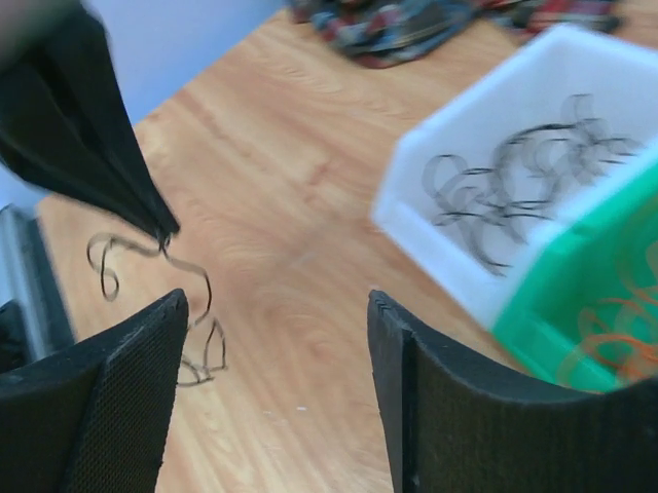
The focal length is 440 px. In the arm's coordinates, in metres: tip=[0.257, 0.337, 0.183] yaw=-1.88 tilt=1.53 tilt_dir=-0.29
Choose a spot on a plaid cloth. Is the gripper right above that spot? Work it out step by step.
Plaid cloth: pixel (382, 31)
Going straight down, the gripper lands at: (386, 432)
Offset right in the image: about 0.054 m
Offset up in the image: about 0.405 m
Image right, in the arm's axes = (cos(yaw), sin(yaw)) = (cos(-1.88), sin(-1.88)) = (-0.304, -0.953)
Image up, in the arm's axes = (-sin(yaw), cos(yaw)) = (0.953, -0.304)
Move = offset right * image right + offset up * image up = 0.054 * (-0.304, -0.953) + 0.405 * (0.953, -0.304) = (0.370, -0.175) m
Target = tip + move = (0.257, 0.337) + (0.370, -0.175) = (0.627, 0.162) m
Distance to move = sqrt(0.370^2 + (-0.175)^2) = 0.409 m
Lined up (within 0.02 m)? 0.409 >= 0.02, so no
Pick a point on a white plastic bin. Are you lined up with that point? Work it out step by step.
White plastic bin: pixel (655, 95)
Going straight down, the gripper lands at: (386, 432)
Offset right in the image: about 0.198 m
Offset up in the image: about 0.157 m
Image right, in the arm's axes = (cos(yaw), sin(yaw)) = (cos(-1.88), sin(-1.88)) = (-0.304, -0.953)
Image up, in the arm's axes = (-sin(yaw), cos(yaw)) = (0.953, -0.304)
Move = offset right * image right + offset up * image up = 0.198 * (-0.304, -0.953) + 0.157 * (0.953, -0.304) = (0.089, -0.236) m
Target = tip + move = (0.257, 0.337) + (0.089, -0.236) = (0.346, 0.101) m
Distance to move = sqrt(0.089^2 + (-0.236)^2) = 0.252 m
Lined up (within 0.02 m)? 0.252 >= 0.02, so no
